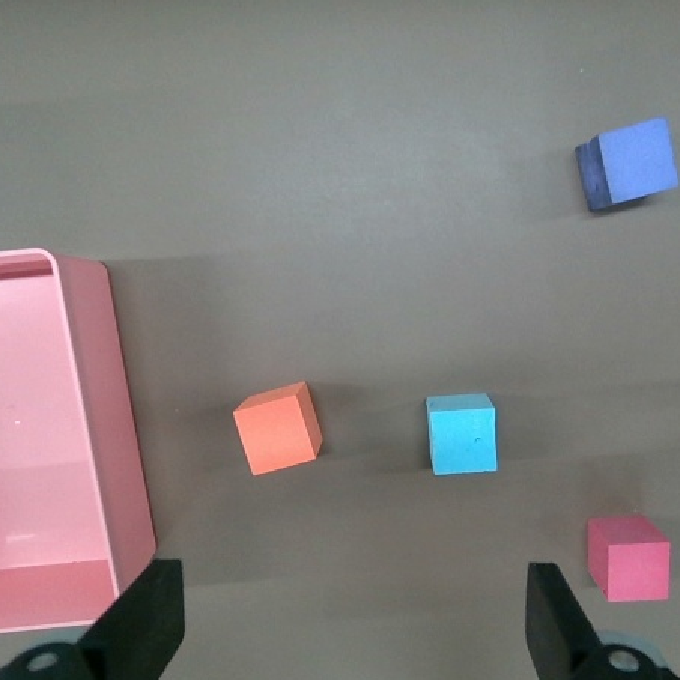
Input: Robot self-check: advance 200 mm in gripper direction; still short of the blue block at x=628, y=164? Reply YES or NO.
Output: YES.
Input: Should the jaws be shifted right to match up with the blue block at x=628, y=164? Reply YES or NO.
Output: YES.
